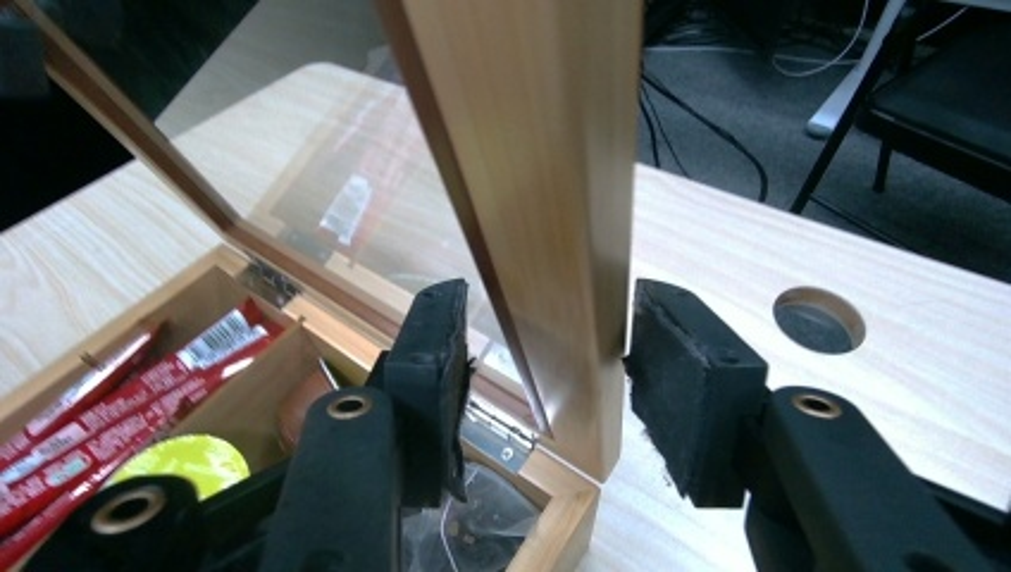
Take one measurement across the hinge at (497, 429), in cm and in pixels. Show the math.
Physical size ≈ 1.5 cm
Endpoints: (484, 451), (506, 417)
Size in pixels = √((506 - 484)² + (451 - 417)²) = 40 px
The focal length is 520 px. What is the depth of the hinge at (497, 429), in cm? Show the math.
Distance = focal length × physical size / size in pixels = 520 × 1.5 / 40 = 19.5 cm
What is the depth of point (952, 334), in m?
0.294
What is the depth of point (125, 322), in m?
0.243
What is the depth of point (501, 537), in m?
0.178
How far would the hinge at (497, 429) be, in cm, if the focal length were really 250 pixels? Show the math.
Distance = focal length × physical size / size in pixels = 250 × 1.5 / 40 = 9.4 cm
